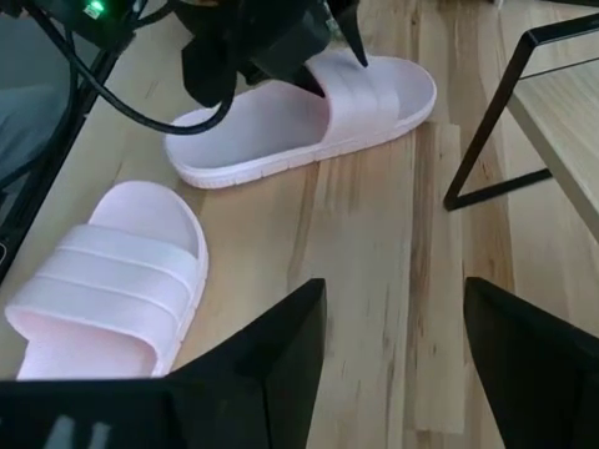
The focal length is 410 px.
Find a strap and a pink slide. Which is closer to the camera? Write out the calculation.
Strap: at (358, 87), depth ≈ 34.8 cm
Pink slide: at (100, 312), depth ≈ 24.6 cm
Comparison: 24.6 < 34.8
Closer to the camera: pink slide
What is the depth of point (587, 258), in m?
0.353
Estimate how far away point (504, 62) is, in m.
0.455
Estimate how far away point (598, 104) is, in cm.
23.2
